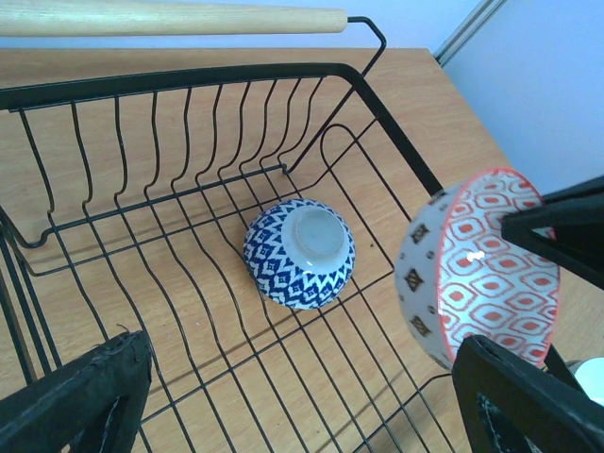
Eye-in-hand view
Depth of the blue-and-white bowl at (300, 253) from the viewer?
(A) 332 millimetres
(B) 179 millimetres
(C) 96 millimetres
A
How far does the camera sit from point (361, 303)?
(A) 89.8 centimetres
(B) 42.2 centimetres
B
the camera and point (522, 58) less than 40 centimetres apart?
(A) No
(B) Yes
A
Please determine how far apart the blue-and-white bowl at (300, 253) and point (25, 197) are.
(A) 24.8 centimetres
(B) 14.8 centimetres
A
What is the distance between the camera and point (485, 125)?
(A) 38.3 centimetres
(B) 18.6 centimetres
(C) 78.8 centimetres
C
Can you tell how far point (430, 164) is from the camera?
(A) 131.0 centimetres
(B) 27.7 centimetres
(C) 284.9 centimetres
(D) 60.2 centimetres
D
